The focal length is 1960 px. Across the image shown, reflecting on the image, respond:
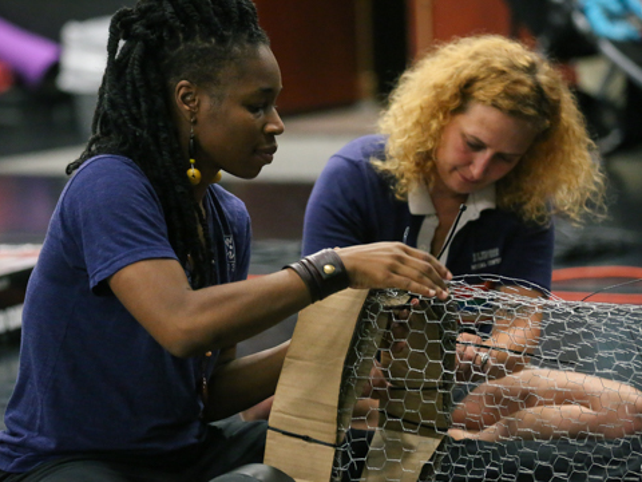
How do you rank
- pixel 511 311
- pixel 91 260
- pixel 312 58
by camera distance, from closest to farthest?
1. pixel 91 260
2. pixel 511 311
3. pixel 312 58

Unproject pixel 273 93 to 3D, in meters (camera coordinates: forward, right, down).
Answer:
(3.39, -0.08, -0.26)

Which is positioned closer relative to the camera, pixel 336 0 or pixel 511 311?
pixel 511 311

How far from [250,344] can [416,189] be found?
1.88 meters

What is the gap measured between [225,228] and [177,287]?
79cm

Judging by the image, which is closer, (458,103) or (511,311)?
(511,311)

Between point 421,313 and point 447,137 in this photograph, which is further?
point 447,137

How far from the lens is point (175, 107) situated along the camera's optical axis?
3418mm

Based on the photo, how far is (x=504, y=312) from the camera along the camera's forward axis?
397 cm

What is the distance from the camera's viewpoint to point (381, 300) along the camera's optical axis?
341 centimetres

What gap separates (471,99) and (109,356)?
145 centimetres

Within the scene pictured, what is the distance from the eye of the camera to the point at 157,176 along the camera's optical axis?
340cm

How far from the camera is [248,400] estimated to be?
3875 millimetres

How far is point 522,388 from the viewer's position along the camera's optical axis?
157 inches

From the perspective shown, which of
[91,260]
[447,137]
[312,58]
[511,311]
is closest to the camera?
[91,260]

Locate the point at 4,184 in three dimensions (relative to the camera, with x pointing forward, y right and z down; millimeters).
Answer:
(13136, -2125, -382)

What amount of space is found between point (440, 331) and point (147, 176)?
0.61 m

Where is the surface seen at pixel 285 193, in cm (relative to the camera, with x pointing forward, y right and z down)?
(1182, -21, -29)

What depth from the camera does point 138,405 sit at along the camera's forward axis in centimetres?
335

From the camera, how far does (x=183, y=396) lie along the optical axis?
346cm

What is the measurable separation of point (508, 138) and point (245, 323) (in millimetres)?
1456

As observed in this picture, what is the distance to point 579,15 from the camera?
11889 millimetres

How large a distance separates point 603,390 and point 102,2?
660 inches
